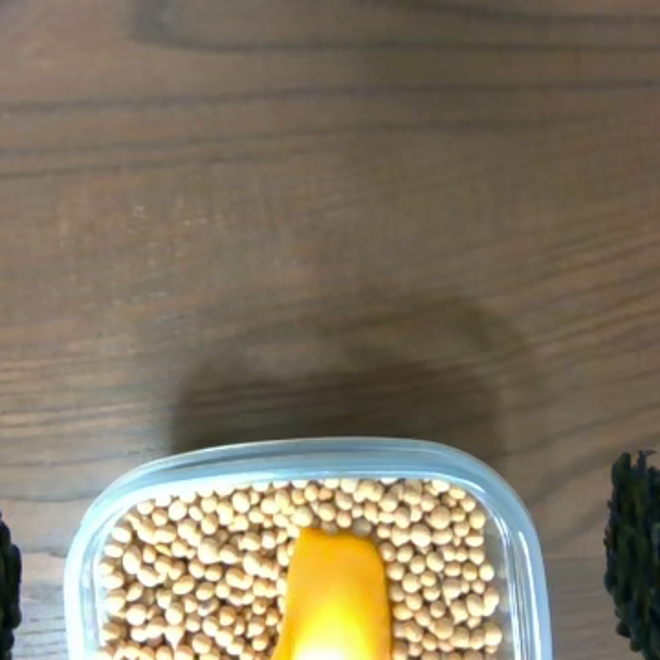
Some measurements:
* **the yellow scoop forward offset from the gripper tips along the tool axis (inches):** 2
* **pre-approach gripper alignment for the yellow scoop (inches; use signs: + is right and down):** +1, +4
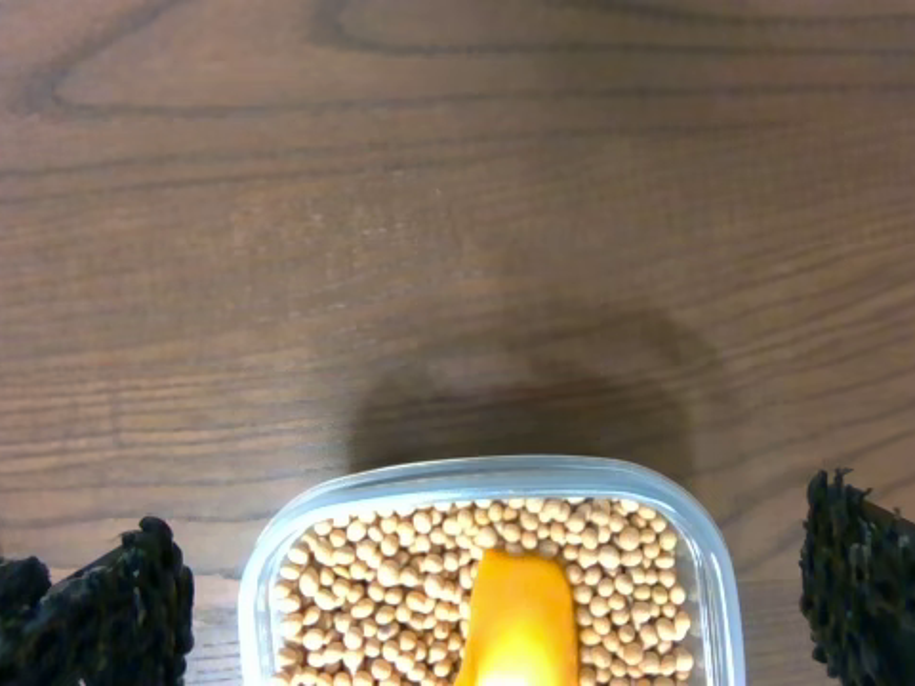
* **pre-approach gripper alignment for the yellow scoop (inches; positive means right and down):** +1, +3
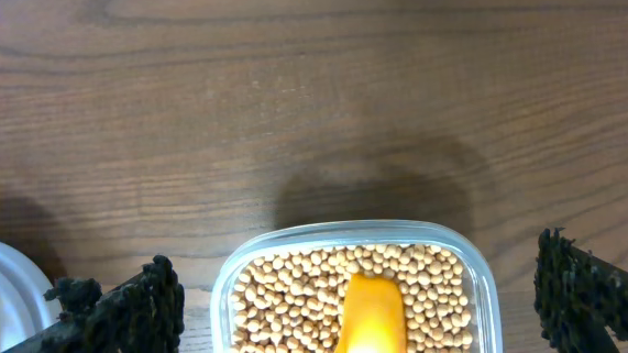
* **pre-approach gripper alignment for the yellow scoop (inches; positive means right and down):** +1, +4
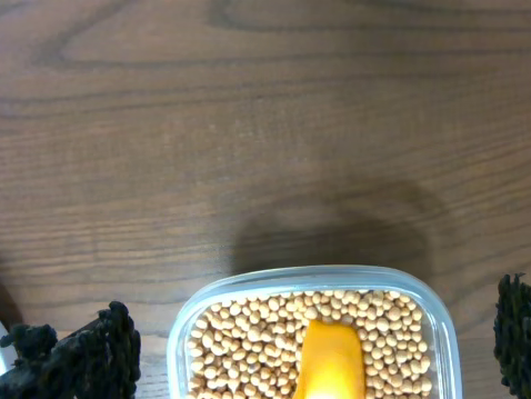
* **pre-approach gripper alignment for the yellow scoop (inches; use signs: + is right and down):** +1, +4
